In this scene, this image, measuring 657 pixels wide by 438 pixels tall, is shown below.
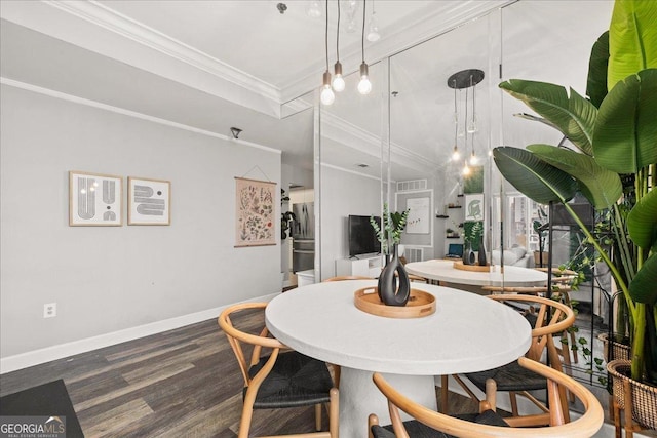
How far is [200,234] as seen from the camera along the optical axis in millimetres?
3699

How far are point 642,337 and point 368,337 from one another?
3.39 ft

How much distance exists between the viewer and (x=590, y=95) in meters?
1.26

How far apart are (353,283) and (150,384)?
167 cm

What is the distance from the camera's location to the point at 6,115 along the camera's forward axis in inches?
95.8

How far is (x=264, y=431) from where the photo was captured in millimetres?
1653

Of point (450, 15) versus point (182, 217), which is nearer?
point (450, 15)

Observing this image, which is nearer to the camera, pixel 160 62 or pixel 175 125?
pixel 160 62

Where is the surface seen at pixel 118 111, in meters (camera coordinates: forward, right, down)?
(3.03, -2.15, -1.10)

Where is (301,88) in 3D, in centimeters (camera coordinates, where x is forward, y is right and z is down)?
(302, -28, -133)

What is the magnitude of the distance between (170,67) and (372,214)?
7.03 ft

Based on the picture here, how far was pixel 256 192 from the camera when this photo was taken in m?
4.31

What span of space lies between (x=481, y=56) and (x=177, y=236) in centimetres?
346

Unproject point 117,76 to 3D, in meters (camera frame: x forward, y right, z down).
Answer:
(2.37, -1.69, -1.14)

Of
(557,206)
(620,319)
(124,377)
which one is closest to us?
(620,319)

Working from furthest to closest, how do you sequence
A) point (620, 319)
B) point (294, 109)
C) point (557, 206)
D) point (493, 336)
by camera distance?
point (294, 109)
point (557, 206)
point (620, 319)
point (493, 336)

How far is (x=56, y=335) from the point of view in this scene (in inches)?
104

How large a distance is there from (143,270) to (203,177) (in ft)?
4.17

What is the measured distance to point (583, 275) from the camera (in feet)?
4.98

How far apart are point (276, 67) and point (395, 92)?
1.12m

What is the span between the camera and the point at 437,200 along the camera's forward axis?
7.63ft

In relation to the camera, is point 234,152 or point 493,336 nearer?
point 493,336

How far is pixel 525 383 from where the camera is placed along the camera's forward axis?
125 centimetres
